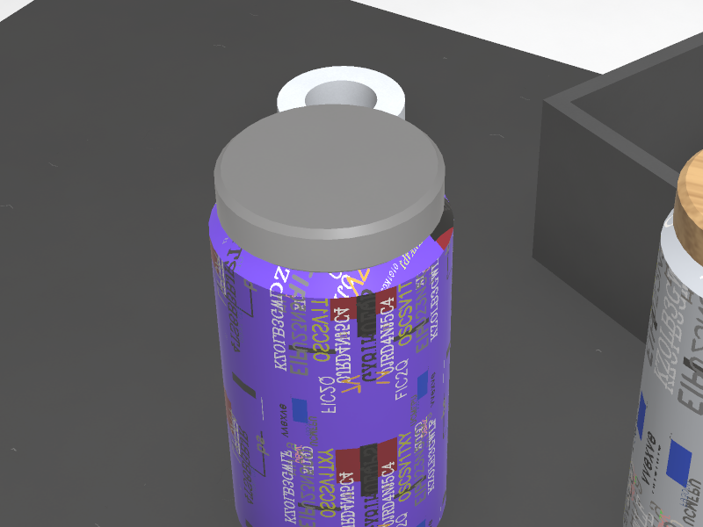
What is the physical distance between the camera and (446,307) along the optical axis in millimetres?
456

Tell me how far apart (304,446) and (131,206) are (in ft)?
0.75

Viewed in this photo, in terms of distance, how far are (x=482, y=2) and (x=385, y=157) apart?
371 millimetres

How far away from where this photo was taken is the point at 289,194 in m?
0.43

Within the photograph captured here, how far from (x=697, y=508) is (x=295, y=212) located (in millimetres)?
149

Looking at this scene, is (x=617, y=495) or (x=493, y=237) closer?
(x=617, y=495)

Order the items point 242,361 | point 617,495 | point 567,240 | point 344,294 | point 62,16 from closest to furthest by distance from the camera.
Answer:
point 344,294 → point 242,361 → point 617,495 → point 567,240 → point 62,16

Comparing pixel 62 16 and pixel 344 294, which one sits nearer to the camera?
pixel 344 294

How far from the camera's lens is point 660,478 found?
463mm

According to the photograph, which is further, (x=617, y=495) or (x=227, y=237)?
(x=617, y=495)

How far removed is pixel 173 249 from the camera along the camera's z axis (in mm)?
637

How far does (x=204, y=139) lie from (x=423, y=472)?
0.26 m

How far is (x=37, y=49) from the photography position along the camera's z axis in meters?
0.76

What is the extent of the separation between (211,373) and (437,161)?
0.570ft

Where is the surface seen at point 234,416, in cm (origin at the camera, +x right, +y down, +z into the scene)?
(-3.6, 4.7, 47.7)

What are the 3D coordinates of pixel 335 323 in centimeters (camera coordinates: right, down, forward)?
(-0.4, 1.7, 42.9)

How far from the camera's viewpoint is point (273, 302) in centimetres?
42.9

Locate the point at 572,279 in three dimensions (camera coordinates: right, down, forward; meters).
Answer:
(0.086, 0.006, 0.610)

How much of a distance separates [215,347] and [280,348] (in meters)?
0.15

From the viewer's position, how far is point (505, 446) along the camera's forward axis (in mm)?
545

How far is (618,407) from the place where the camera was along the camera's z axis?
559 mm

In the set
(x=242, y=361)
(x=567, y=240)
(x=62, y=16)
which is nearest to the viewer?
(x=242, y=361)

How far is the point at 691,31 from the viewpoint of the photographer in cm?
76.5
